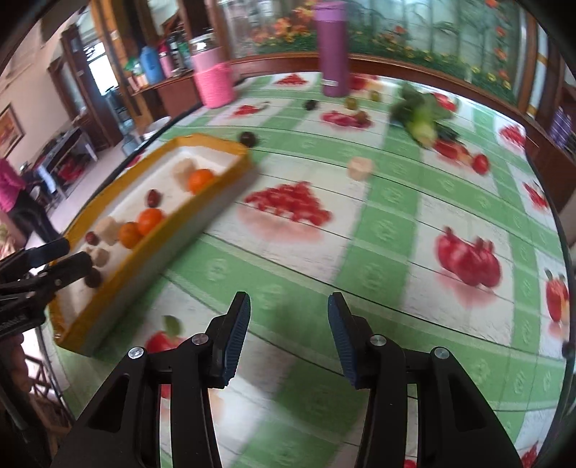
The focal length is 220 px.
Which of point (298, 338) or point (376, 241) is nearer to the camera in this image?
point (298, 338)

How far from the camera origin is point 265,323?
0.16 m

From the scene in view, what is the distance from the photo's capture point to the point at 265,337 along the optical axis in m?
0.15

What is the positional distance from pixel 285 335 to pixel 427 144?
307 mm

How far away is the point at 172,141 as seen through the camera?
0.30m

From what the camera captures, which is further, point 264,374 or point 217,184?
point 217,184

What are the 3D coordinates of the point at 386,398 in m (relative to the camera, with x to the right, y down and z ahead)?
(0.029, 0.045, 0.047)

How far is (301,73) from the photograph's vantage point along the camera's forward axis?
0.46 meters

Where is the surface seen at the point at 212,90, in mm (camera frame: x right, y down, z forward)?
(-164, -332, 390)

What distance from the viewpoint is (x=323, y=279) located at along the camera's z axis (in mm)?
174

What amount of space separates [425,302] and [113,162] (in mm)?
3327

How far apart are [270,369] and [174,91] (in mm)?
1743

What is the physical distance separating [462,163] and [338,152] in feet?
0.65

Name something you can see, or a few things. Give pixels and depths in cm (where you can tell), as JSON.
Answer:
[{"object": "purple flask", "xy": [333, 47]}, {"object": "red fruit", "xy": [481, 164]}, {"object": "tray", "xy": [173, 230], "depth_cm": 18.0}, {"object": "pink jar", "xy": [212, 81], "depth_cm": 36.9}, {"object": "person", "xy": [11, 187]}, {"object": "dark plum", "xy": [247, 139], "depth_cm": 28.4}]

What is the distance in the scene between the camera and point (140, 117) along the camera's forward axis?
5.381ft

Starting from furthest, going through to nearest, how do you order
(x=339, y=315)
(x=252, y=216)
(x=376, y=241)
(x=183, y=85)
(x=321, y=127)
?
(x=183, y=85) > (x=321, y=127) > (x=252, y=216) > (x=376, y=241) > (x=339, y=315)

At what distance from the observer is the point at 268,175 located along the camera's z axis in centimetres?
25.2

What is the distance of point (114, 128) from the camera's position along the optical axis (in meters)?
2.50
